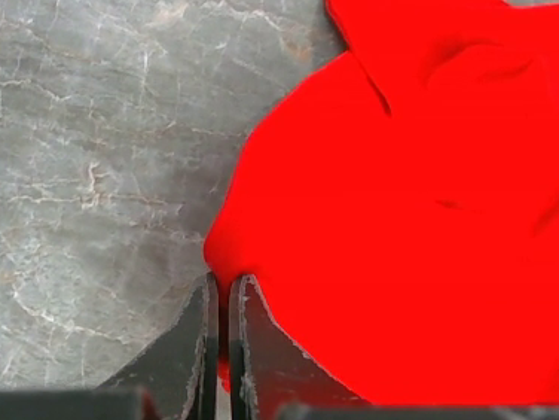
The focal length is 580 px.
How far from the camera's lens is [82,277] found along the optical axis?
27.9 centimetres

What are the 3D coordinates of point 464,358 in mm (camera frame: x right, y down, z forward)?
(102, 82, 331)

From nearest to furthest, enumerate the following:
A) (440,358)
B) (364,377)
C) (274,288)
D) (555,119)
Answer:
(274,288), (364,377), (440,358), (555,119)

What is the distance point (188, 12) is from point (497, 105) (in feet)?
0.595

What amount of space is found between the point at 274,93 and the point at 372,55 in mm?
58

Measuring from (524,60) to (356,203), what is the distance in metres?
0.139

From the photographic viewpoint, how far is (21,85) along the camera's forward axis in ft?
0.907

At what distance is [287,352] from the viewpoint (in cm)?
9.3

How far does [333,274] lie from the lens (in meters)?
0.297

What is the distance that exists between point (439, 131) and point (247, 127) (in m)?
0.106

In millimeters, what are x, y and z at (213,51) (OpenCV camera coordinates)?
(-36, -86, 317)

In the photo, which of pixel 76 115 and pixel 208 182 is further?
pixel 208 182

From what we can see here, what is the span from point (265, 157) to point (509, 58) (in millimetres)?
163

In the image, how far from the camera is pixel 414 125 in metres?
0.325

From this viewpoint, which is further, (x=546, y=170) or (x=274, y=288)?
(x=546, y=170)

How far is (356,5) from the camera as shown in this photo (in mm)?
344

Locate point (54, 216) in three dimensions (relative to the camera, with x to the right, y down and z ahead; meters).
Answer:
(-0.110, 0.003, 0.276)

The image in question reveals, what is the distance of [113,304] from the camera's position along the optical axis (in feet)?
0.930

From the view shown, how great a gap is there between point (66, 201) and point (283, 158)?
0.110m

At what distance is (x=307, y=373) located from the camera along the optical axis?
0.085 metres

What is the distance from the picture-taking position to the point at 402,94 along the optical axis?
1.062 ft

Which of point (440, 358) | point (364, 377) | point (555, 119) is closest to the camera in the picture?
point (364, 377)

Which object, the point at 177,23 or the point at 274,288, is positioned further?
the point at 177,23
